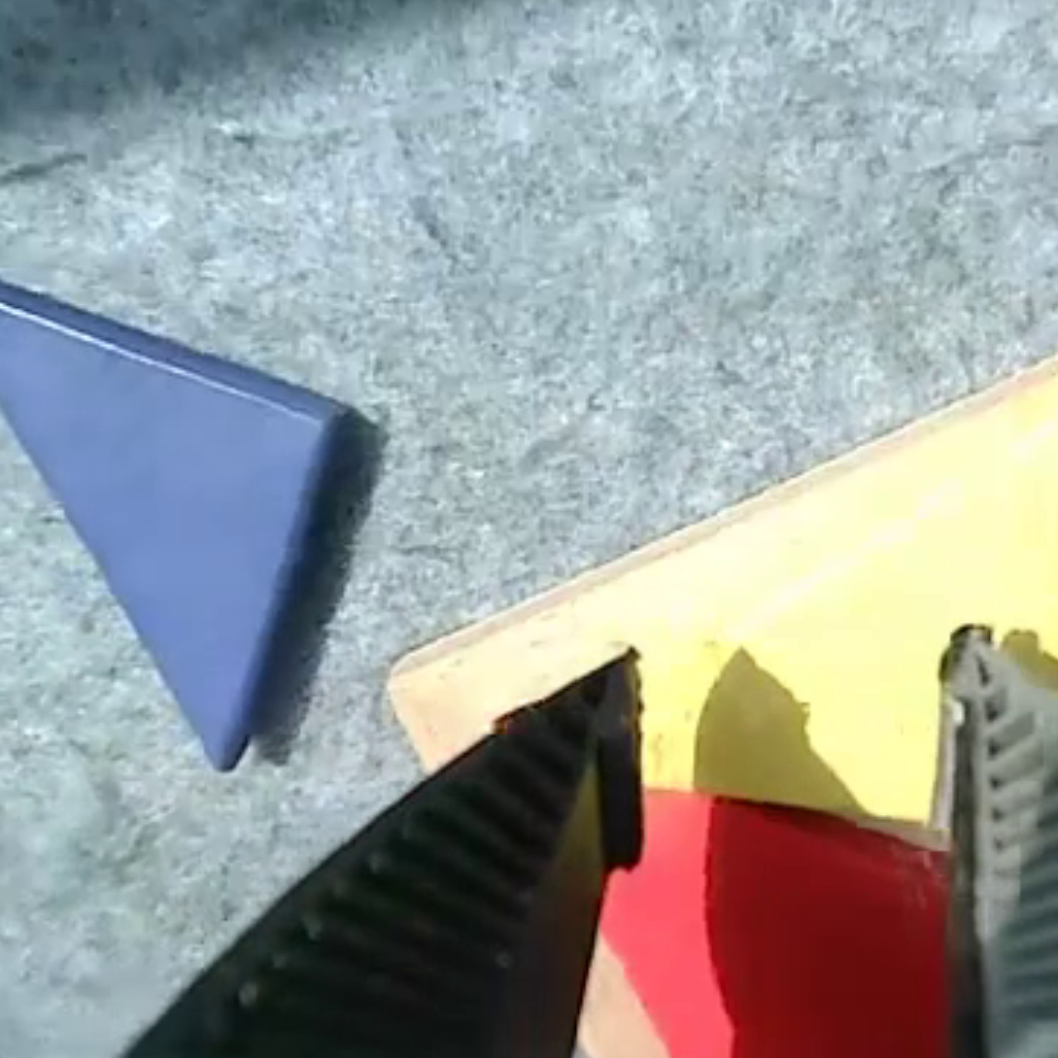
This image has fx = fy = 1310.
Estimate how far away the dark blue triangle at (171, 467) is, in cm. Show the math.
Real size ~ 3.1 cm
Opposite edges: (73, 526), (303, 388)
Size in the image = sqrt((303 - 73)**2 + (526 - 388)**2) = 268 px
Distance from the camera = focal length * real size / size in the image = 1310 * 3.1 / 268 = 15.2 cm
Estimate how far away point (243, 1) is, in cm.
14.8
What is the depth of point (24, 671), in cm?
16.7
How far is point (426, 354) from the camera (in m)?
0.16
